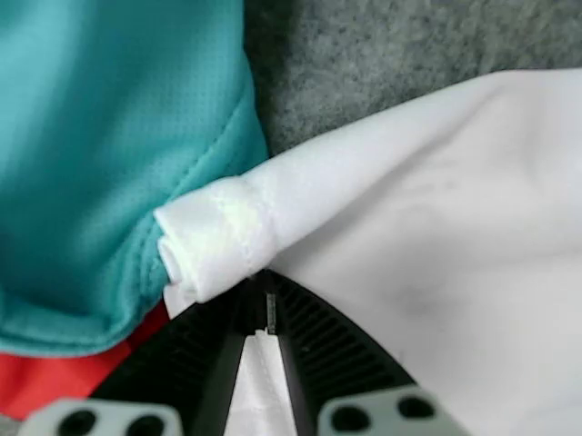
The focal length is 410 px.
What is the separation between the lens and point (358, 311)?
126 millimetres

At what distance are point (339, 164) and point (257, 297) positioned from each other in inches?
1.79

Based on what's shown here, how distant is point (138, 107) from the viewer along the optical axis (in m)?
0.081

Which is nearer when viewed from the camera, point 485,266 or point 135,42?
point 135,42

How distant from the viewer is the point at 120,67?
2.94 inches

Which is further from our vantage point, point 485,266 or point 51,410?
point 485,266

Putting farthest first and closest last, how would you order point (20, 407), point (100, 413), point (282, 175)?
point (20, 407), point (282, 175), point (100, 413)

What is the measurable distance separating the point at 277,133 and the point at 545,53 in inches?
2.84

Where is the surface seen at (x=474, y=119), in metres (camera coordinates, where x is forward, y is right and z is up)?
(0.106, 0.049, 0.024)

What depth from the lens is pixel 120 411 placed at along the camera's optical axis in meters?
0.073

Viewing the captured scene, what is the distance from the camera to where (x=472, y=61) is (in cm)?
10.7

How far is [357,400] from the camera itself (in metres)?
0.076

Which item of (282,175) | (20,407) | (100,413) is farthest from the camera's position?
(20,407)

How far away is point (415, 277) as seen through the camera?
0.401 feet

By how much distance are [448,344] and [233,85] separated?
100 mm

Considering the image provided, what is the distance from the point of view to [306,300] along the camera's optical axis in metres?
0.111

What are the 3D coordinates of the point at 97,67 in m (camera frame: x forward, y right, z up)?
(0.071, -0.031, 0.025)

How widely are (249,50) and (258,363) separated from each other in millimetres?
91

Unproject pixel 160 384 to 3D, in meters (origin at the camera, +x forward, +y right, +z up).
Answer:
(0.083, -0.024, -0.035)

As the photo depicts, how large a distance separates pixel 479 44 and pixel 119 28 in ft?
0.285

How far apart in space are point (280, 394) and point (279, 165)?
7.8 cm

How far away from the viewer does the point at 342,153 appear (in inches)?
3.83
